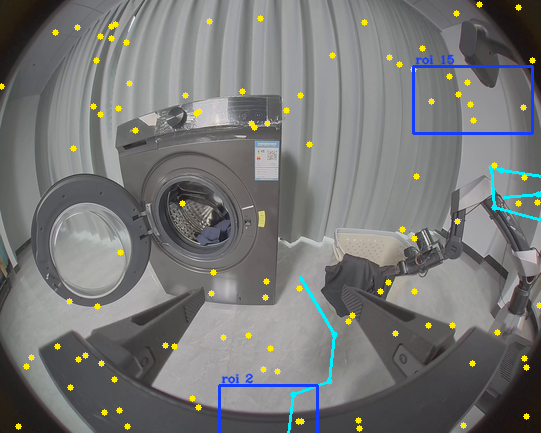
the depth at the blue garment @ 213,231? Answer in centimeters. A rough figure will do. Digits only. 63
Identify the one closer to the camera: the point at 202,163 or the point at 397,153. point at 202,163
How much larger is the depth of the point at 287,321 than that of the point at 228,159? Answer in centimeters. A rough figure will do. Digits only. 19
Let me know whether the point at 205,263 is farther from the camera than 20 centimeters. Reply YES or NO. YES
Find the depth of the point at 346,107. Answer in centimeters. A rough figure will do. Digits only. 79
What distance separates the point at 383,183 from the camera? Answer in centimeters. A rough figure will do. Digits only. 101
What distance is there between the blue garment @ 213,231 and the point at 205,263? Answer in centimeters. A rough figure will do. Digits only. 15
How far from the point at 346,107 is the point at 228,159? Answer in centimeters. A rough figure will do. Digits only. 96
